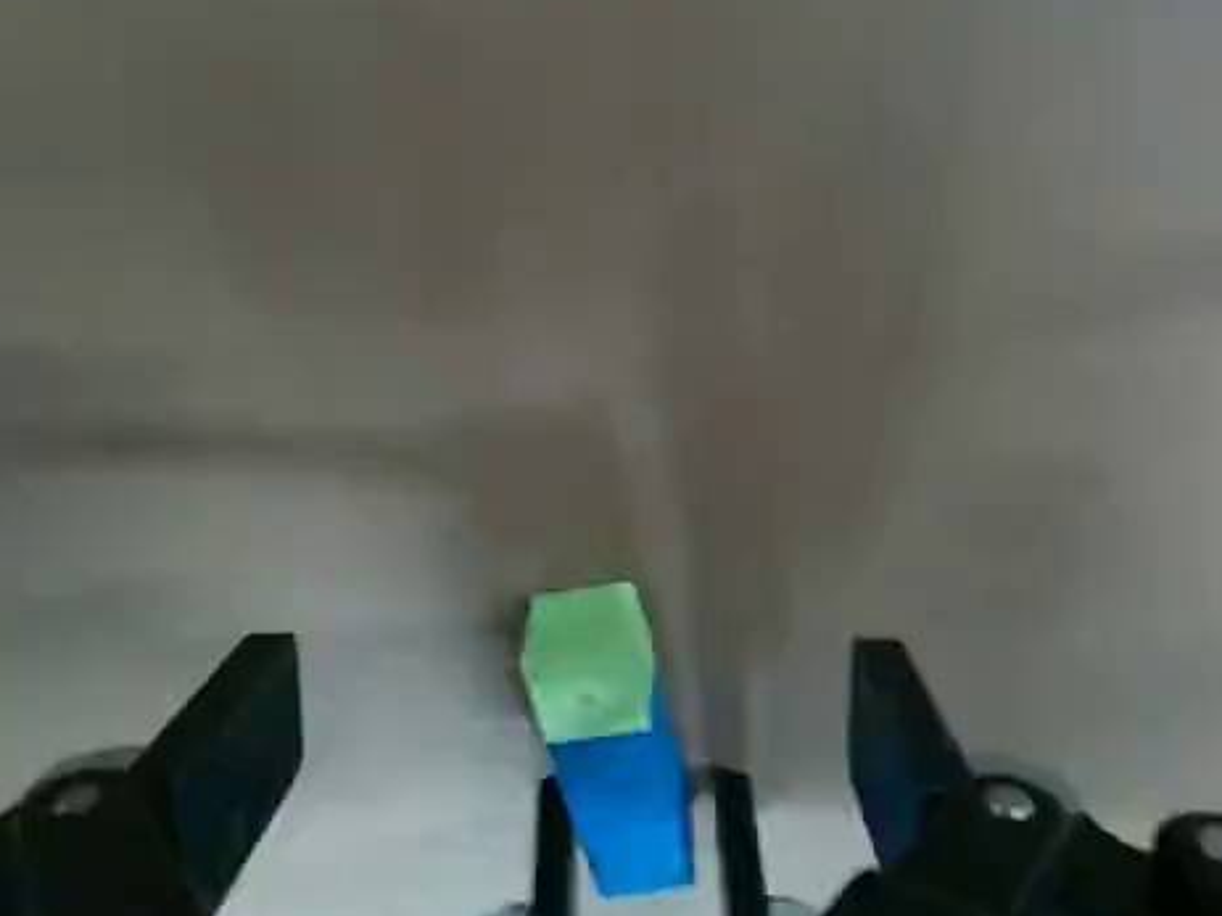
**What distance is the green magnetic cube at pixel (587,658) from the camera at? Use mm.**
171 mm

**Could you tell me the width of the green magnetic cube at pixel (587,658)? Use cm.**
2.2 cm

